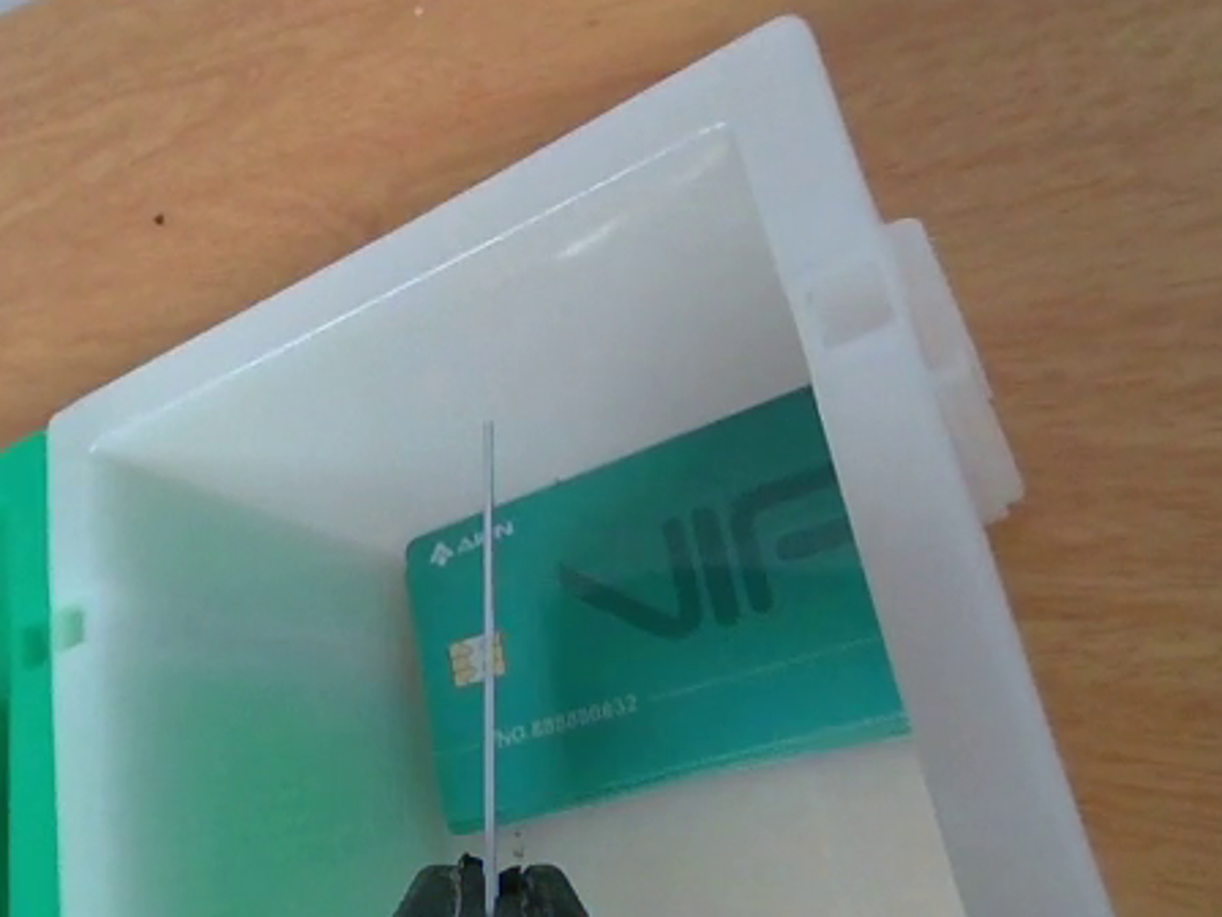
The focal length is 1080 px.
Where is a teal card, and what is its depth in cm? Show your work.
Pixel: (688, 626)
Opposite edges: (591, 473), (677, 775)
Size in pixels = √((677 - 591)² + (775 - 473)²) = 314 px
Actual size ≈ 5.3 cm
Distance from the camera = focal length · actual size / size in pixels = 1080 · 5.3 / 314 = 18.2 cm
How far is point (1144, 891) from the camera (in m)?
0.14
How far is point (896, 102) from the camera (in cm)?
18.6
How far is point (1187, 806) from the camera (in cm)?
14.2
